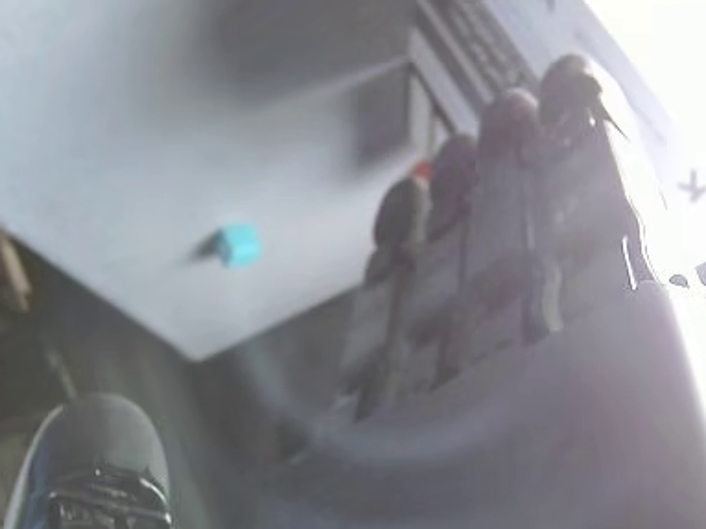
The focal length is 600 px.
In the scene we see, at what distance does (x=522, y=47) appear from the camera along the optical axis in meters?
0.262

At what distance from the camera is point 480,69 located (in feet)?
1.014

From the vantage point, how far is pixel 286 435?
0.771m

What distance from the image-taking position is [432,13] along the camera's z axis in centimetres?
33.9

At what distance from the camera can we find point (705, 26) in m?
0.211

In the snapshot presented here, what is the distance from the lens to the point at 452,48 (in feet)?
1.090
